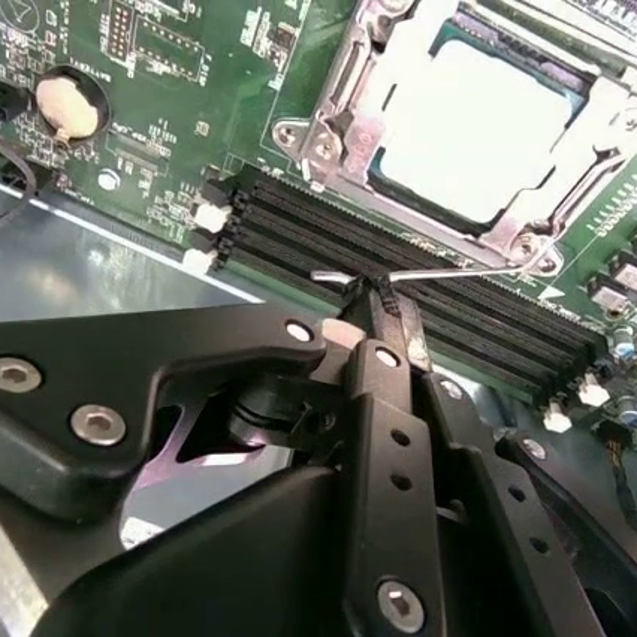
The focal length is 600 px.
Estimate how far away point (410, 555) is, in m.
0.072
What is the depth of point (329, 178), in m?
0.186
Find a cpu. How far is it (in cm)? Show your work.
Pixel: (473, 120)
Opposite edges: (396, 95), (545, 170)
Size in the image = √((545 - 396)² + (170 - 95)²) = 167 px
Real size ≈ 4.7 cm
Distance = focal length · real size / size in the image = 600 · 4.7 / 167 = 16.9 cm
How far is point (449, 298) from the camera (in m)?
0.215
